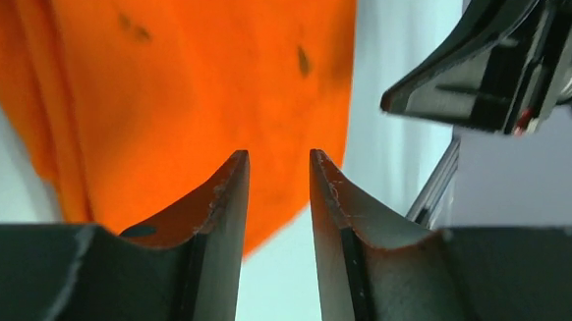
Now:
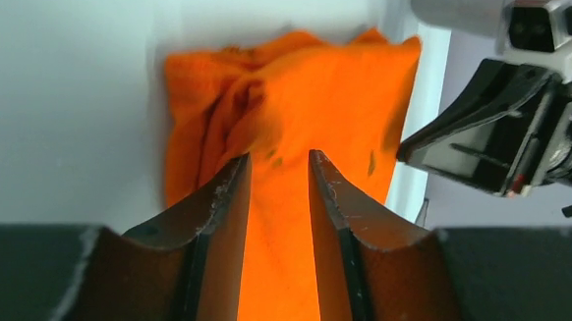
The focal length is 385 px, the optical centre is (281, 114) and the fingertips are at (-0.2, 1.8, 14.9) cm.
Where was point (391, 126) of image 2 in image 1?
[333, 20]
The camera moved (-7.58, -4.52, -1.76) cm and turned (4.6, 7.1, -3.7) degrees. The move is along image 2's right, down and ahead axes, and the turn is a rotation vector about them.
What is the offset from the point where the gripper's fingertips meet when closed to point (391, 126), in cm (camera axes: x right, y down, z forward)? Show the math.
Match in image 1: (333, 20)
Lens distortion: small
Without the rotation = (333, 20) rotated by (-4.6, -7.1, 3.7) degrees = (289, 55)
Disparity in x = 289 − 391 = -102 px
Pixels from centre = 289 − 281 = 8 px
Depth = (focal length × move right − pixels from centre × move ahead) ÷ disparity = (385 × (-7.58) − 8 × (-1.76)) ÷ (-102) = (-2918.3 − (-14.08)) ÷ (-102) = -2904.22 ÷ (-102) = 28.5 cm
Right of the camera = (x − centre x) × depth ÷ focal length = (391 − 281) × 28.5 ÷ 385 = 8.1 cm
Down from the camera = (y − centre y) × depth ÷ focal length = (126 − 114) × 28.5 ÷ 385 = 0.9 cm
From the fingertips = (right, down, depth) − fingertips = (8.1, 0.9, 28.5) − (-0.2, 1.8, 14.9) = (8.3, -0.9, 13.6) cm
Is that point where the fingertips would close? no
